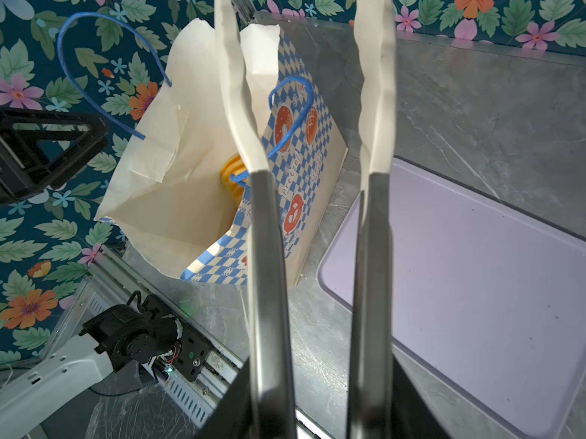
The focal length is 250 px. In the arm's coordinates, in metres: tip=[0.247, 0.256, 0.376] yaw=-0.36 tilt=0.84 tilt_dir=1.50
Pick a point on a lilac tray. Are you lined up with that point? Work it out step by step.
Lilac tray: at (505, 292)
Spot straight below the gripper: (316, 351)
Error right in the image: about 0.182 m
Error up in the image: about 0.027 m
Image right, in the arm's axes = (cos(yaw), sin(yaw)) = (cos(-0.36), sin(-0.36)) = (0.936, -0.352)
Image up, in the arm's axes = (-sin(yaw), cos(yaw)) = (0.352, 0.936)
Move = error right * image right + error up * image up = 0.182 * (0.936, -0.352) + 0.027 * (0.352, 0.936) = (0.180, -0.039) m
Goal = tip + move = (0.247, 0.256) + (0.180, -0.039) = (0.427, 0.217) m
Distance to move = sqrt(0.180^2 + (-0.039)^2) = 0.184 m
Lined up (within 0.02 m)? 0.184 >= 0.02, so no
